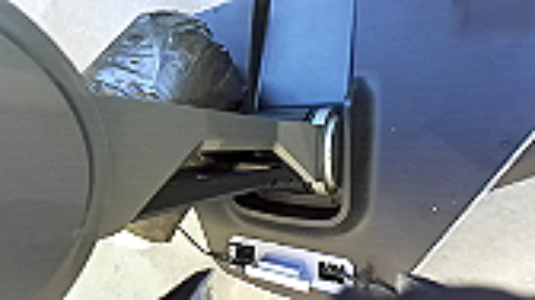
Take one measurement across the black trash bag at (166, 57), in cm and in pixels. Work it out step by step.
Physical size ≈ 16.6 cm
Edges: (106, 50), (232, 65)
Size in the image = √((232 − 106)² + (65 − 50)²) = 127 px
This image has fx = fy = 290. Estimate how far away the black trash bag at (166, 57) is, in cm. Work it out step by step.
Distance = focal length × physical size / size in the image = 290 × 16.6 / 127 = 37.9 cm
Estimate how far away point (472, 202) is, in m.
0.347
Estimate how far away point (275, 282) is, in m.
0.478
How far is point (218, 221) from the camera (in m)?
0.560
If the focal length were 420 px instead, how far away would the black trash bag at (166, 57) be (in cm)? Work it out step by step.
Distance = focal length × physical size / size in the image = 420 × 16.6 / 127 = 54.9 cm
